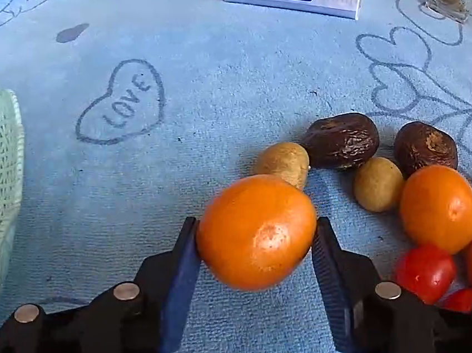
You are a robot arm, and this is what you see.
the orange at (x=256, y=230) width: 3.4 cm
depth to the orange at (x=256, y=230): 10.0 cm
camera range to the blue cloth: 21.8 cm
